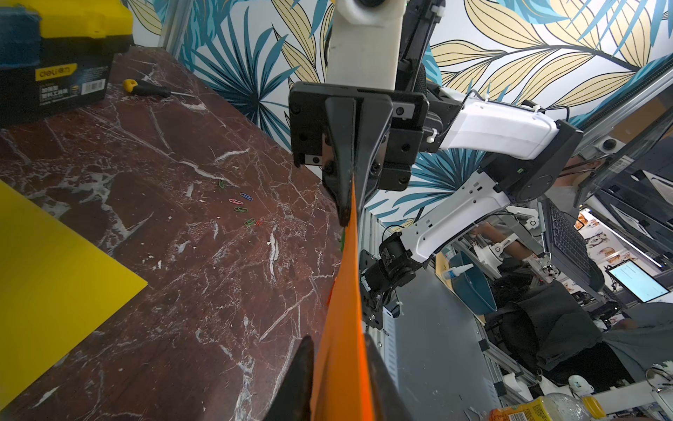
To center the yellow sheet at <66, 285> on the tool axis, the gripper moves 11.3 inches to the left and 3.7 inches down.
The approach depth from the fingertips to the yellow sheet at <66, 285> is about 5.0 inches.
